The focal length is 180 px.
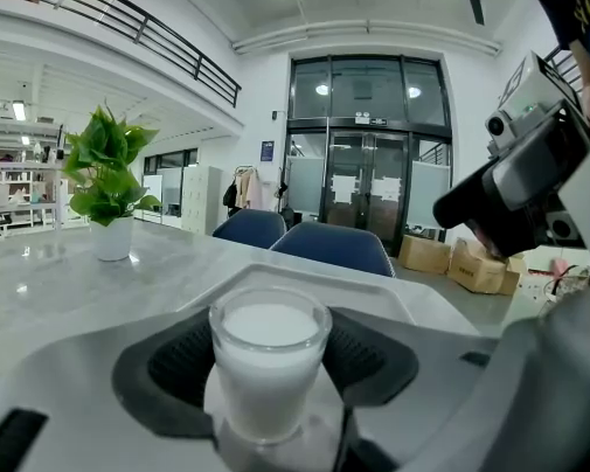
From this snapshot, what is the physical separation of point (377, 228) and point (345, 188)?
1.03 m

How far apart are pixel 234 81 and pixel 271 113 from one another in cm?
126.1

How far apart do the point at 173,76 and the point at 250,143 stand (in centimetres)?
210.5

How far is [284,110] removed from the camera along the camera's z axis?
3.24 meters

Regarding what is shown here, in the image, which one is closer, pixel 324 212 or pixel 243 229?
pixel 243 229

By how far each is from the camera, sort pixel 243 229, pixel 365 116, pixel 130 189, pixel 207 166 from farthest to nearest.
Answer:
pixel 207 166 → pixel 365 116 → pixel 243 229 → pixel 130 189

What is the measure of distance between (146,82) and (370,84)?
4.16m

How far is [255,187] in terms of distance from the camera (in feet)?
10.88

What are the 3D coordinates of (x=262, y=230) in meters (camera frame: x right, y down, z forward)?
(-0.163, -0.026, 0.866)

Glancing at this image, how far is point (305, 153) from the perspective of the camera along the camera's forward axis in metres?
3.61

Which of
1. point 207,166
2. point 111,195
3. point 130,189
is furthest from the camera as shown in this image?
point 207,166

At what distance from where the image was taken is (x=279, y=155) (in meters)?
3.42

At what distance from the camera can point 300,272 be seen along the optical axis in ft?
1.05

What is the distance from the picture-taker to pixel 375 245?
0.53 m

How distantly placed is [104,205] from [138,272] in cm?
15.1

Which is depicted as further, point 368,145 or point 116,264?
point 368,145

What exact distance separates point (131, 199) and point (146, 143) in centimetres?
13.4

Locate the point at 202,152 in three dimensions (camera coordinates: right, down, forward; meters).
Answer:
(-2.381, -2.200, 3.910)

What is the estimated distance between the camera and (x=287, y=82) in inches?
124.17

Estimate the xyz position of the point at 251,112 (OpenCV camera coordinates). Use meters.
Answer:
(-0.919, -2.824, 3.391)

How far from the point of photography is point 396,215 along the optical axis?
3312 mm

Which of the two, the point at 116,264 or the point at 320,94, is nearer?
the point at 116,264

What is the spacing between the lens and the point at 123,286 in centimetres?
20.2
